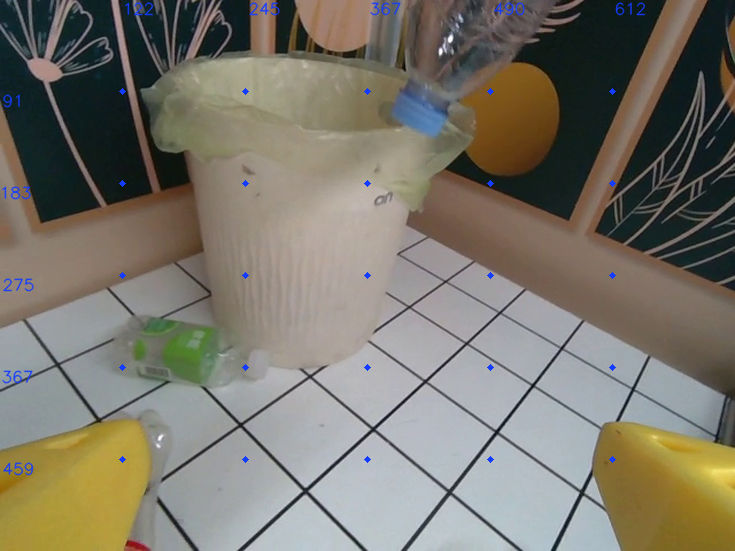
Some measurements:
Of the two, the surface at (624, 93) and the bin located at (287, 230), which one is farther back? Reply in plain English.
Of the surface at (624, 93) and the bin located at (287, 230), the more remote from the camera is the surface at (624, 93).
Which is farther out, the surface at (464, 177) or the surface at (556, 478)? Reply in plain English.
Of the surface at (464, 177) and the surface at (556, 478), the one farther from the camera is the surface at (464, 177).
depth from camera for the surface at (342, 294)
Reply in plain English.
The z-distance from the camera to the surface at (342, 294) is 19.1 in.
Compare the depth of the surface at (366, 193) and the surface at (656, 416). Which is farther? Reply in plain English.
For the surface at (366, 193) versus the surface at (656, 416), the deeper object is the surface at (656, 416).
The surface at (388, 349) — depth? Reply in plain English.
The distance between the lens and the surface at (388, 349) is 23.4 in.
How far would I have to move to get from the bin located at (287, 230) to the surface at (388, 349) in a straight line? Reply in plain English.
The bin located at (287, 230) and the surface at (388, 349) are 9.8 in apart.
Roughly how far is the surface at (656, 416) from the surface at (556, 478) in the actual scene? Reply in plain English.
The actual distance between the surface at (656, 416) and the surface at (556, 478) is close to 7.5 in.
